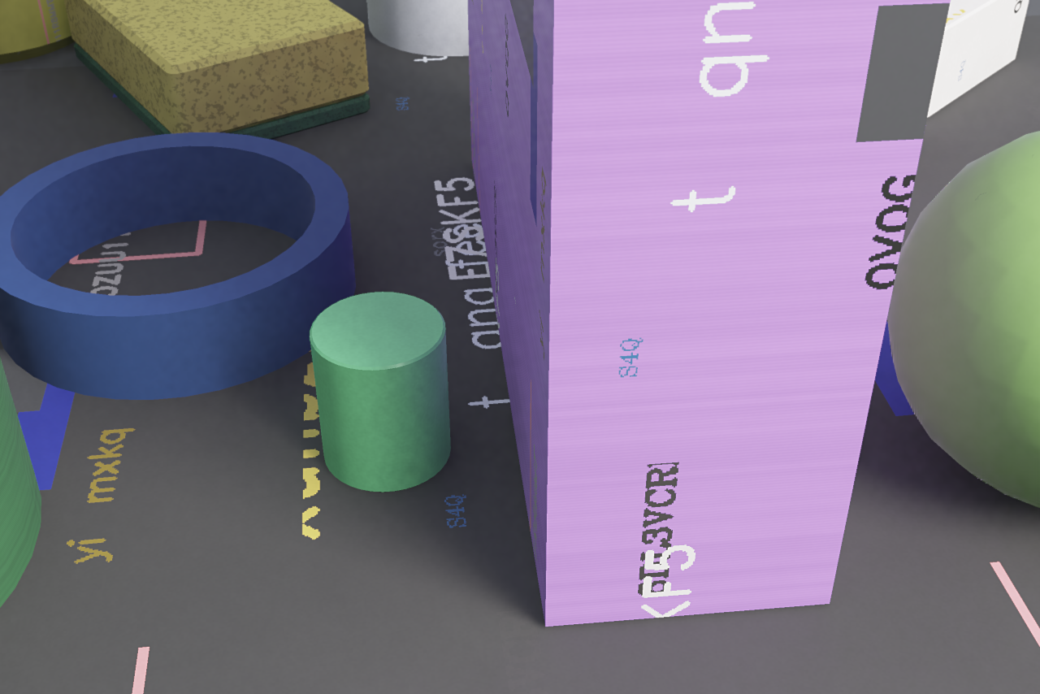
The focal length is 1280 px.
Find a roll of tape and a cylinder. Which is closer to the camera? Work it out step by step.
Roll of tape: at (181, 324), depth ≈ 29.3 cm
Cylinder: at (382, 390), depth ≈ 26.1 cm
Compare the depths: 26.1 < 29.3
Closer to the camera: cylinder
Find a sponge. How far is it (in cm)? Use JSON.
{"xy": [226, 62], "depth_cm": 39.1}
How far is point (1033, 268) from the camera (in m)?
0.23
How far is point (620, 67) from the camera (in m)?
0.18
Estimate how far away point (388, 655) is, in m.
0.24
